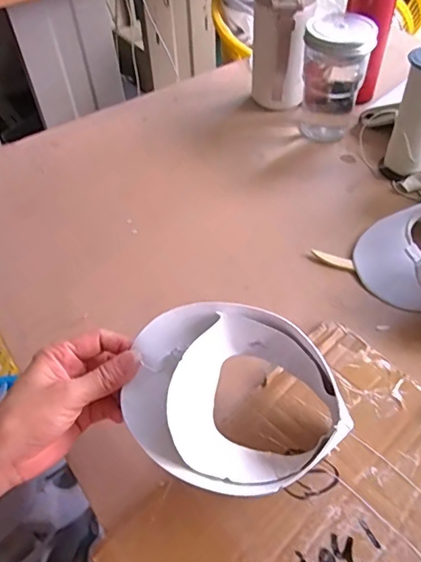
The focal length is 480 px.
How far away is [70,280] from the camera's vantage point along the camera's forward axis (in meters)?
0.55

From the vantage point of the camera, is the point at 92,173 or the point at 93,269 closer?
the point at 93,269

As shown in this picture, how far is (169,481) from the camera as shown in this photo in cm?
36.4

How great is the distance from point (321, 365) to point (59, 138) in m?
0.50

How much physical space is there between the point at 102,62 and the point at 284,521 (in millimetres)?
1631

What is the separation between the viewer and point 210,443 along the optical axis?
329 mm

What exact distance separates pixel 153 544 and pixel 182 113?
573 mm

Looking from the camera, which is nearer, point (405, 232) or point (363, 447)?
point (363, 447)

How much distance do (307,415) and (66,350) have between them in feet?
0.65

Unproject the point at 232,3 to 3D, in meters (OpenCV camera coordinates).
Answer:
(0.059, -0.732, 1.275)

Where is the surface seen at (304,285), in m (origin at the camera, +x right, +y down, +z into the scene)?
(0.096, 0.004, 0.487)

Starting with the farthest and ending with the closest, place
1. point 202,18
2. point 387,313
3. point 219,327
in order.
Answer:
point 202,18 → point 387,313 → point 219,327

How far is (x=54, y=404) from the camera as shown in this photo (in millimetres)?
316

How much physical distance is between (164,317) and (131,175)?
288 millimetres

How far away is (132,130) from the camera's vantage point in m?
0.67

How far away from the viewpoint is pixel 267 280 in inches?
19.31

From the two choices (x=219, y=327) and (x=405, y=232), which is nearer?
(x=219, y=327)

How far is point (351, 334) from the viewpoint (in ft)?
1.46

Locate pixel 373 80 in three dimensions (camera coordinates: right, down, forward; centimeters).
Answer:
(24.1, -29.6, 70.6)

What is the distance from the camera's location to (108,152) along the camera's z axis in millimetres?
626

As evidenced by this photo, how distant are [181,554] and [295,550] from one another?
79 mm

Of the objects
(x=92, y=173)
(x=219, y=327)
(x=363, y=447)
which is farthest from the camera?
(x=92, y=173)

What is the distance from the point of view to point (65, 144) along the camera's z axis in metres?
0.66
